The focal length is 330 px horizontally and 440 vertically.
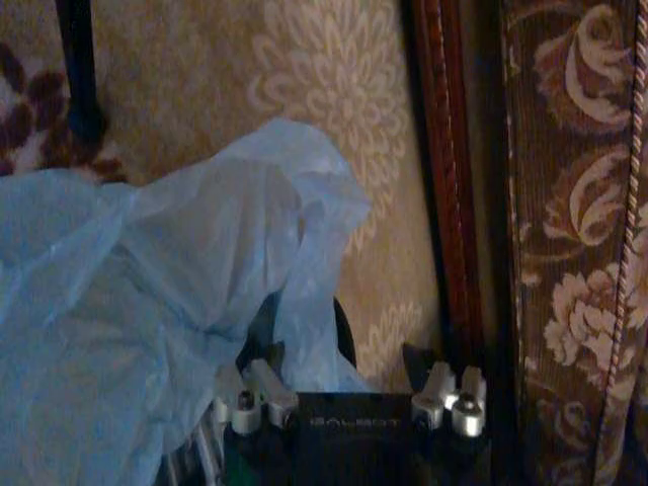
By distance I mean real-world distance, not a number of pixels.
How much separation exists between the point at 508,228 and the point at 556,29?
27.1cm

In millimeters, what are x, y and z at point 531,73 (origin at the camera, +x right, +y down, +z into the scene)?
(308, -198, 498)

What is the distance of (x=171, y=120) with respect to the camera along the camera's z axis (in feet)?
1.408

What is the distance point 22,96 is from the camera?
325 mm

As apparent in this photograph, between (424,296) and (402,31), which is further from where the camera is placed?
(424,296)

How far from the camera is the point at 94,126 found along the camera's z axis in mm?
357

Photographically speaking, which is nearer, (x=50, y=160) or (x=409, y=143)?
(x=50, y=160)

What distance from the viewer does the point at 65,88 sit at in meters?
0.348

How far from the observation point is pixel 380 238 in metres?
0.791

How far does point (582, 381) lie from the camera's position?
0.692m

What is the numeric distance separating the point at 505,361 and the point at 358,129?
634 mm

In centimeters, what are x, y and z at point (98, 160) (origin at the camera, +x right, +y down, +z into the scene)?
(-26.3, -7.5, 37.6)

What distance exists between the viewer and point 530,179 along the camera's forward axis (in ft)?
1.850

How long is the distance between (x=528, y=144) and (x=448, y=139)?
7.79 inches

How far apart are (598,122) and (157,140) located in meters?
0.620

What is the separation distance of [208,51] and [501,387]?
0.979 meters

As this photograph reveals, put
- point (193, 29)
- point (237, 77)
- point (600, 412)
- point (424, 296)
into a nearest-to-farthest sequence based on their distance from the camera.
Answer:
point (193, 29), point (237, 77), point (600, 412), point (424, 296)

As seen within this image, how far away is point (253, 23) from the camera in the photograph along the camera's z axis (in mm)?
497

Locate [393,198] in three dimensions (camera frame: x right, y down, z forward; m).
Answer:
(0.159, -0.089, 0.812)

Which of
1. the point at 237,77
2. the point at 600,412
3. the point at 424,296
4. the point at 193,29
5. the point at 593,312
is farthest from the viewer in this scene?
the point at 424,296

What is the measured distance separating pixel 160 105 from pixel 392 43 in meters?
0.519

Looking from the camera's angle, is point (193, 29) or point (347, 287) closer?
point (193, 29)

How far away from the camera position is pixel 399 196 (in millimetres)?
828
